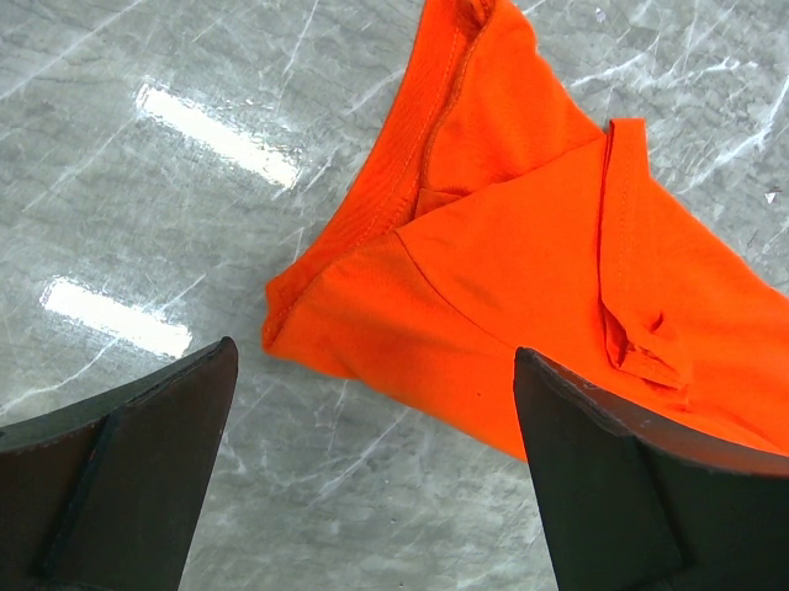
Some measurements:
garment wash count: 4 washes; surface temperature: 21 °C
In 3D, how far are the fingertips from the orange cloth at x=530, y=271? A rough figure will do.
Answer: 139 mm
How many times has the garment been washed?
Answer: 4 washes
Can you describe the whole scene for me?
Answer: A bright orange piece of clothing lies loosely folded on a shiny grey marbled surface. Two dark gripper fingers reach in from the bottom corners, and two bright light reflections show on the left.
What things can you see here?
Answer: An orange garment, a marbled grey surface, two dark gripper fingers
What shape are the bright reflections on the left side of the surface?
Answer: Long, narrow rectangles
